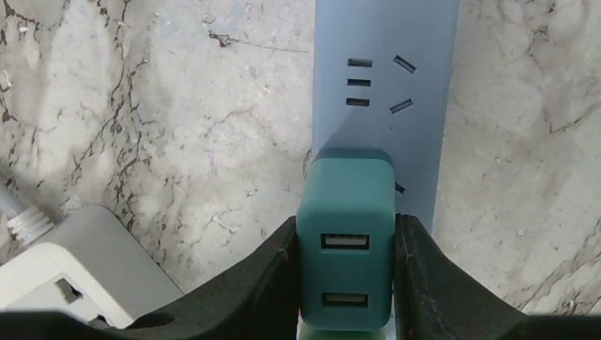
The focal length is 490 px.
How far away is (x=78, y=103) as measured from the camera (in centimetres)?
19.9

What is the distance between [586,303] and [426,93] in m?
0.133

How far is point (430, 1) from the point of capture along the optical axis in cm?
13.5

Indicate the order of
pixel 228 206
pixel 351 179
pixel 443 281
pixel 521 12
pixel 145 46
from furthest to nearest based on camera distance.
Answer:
pixel 228 206
pixel 145 46
pixel 521 12
pixel 351 179
pixel 443 281

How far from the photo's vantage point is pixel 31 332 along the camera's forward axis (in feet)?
0.123

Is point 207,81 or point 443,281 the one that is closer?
point 443,281

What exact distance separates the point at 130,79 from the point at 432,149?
0.377 feet

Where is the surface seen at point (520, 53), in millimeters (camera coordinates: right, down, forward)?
(79, -42, 166)

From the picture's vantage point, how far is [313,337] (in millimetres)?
138

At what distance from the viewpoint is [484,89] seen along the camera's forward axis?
17.3 centimetres

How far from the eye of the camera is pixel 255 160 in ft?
0.647

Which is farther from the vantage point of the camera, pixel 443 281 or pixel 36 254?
pixel 36 254

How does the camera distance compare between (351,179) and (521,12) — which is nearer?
(351,179)

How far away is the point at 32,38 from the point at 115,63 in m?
0.030

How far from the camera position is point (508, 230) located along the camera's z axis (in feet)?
0.633

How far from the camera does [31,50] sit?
19.3 centimetres

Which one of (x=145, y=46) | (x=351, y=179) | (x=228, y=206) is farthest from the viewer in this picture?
(x=228, y=206)

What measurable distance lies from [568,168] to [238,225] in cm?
13.5

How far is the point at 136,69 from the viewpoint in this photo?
0.190 meters

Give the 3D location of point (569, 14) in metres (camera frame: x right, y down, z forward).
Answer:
(0.094, -0.055, 0.158)

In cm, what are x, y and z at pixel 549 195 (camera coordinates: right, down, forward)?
(10.0, 1.1, 18.4)

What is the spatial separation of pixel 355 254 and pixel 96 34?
12.9 centimetres

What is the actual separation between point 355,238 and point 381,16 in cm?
6.4
